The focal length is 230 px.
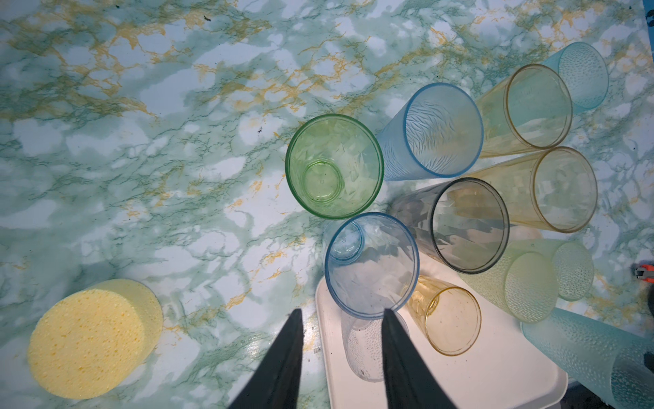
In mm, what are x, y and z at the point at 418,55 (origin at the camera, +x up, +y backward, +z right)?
(201, -366, 124)

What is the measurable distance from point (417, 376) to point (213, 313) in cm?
31.1

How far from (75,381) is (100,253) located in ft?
0.39

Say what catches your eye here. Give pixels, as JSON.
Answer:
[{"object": "blue glass", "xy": [371, 265]}]

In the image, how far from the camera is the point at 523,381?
0.37 m

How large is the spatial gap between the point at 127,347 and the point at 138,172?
18.4cm

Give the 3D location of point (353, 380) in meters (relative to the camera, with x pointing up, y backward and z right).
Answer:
(-0.247, -0.318, 0.017)

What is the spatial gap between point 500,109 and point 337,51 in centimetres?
23.2

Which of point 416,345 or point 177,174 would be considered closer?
point 177,174

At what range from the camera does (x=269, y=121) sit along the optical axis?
31.8 centimetres

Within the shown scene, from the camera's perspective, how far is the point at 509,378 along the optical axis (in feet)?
1.19

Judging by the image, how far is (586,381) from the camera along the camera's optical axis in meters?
0.26

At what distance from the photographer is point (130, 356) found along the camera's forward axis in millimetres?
244

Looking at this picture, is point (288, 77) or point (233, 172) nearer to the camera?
point (233, 172)

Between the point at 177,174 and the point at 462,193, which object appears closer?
the point at 462,193

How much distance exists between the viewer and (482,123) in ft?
0.71

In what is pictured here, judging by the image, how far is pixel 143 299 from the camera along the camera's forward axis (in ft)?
0.86

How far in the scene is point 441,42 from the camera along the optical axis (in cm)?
37.5
